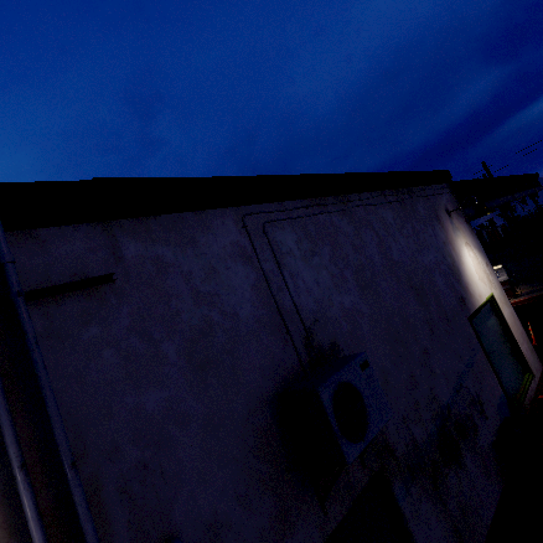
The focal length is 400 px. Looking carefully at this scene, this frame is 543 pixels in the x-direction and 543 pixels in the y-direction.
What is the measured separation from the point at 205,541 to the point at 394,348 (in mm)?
3000

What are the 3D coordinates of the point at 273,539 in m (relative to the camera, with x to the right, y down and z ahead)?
(0.00, 1.73, 2.67)

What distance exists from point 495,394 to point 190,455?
536 cm

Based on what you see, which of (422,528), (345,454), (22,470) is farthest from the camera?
(422,528)

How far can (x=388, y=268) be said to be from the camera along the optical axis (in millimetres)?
5288

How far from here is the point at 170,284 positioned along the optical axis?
2734 mm

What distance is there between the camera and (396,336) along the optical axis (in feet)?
15.7

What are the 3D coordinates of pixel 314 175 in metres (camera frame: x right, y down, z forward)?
(0.47, -1.10, 4.59)

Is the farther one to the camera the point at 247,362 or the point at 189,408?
the point at 247,362

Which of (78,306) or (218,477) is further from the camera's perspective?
(218,477)

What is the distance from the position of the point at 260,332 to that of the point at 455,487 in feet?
9.74

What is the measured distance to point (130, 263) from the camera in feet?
8.37

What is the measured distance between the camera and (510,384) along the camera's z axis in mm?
7023

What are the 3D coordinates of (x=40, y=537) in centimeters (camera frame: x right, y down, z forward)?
(-100, 115, 165)

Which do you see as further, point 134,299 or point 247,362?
point 247,362

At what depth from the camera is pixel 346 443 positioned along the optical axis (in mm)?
2858

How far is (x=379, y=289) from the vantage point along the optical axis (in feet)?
16.1

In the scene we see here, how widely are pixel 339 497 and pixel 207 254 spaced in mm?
2136

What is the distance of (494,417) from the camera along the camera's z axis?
5942 mm

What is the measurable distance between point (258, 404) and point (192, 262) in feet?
3.78

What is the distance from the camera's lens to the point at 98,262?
2385mm

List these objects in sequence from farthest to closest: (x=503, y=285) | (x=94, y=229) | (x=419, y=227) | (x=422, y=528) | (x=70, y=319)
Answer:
(x=503, y=285)
(x=419, y=227)
(x=422, y=528)
(x=94, y=229)
(x=70, y=319)

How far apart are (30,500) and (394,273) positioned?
464 centimetres
